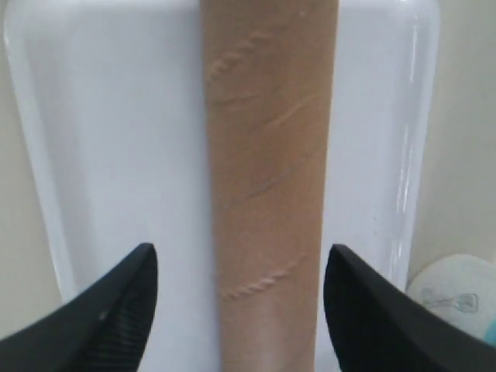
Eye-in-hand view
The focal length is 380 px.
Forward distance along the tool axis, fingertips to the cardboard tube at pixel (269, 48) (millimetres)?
40 millimetres.
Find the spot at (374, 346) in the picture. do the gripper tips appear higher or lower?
Higher.
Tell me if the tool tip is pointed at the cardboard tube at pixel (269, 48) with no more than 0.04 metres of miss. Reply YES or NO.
NO.
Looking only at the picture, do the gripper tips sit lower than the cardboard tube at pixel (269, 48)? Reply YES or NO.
YES.
